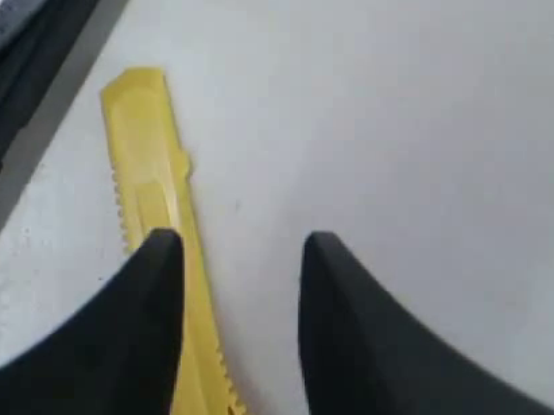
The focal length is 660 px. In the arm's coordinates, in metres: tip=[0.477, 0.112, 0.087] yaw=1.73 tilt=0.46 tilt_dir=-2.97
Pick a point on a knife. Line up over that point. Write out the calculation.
Knife: pixel (155, 173)
Spot straight below the gripper: (225, 248)
Gap right in the image ≈ -0.022 m
Gap up in the image ≈ 0.025 m
Image right, in the arm's axes = (cos(yaw), sin(yaw)) = (cos(1.73), sin(1.73)) = (-0.159, 0.987)
Image up, in the arm's axes = (-sin(yaw), cos(yaw)) = (-0.987, -0.159)
Move = gap right × image right + gap up × image up = -0.022 × (-0.159, 0.987) + 0.025 × (-0.987, -0.159) = (-0.021, -0.026) m
New position = tip + move = (0.477, 0.112) + (-0.021, -0.026) = (0.456, 0.086) m
Length of the move = √((-0.021)² + (-0.026)²) = 0.033 m
Already lined up (within 0.02 m)? 0.033 ≥ 0.02, so no
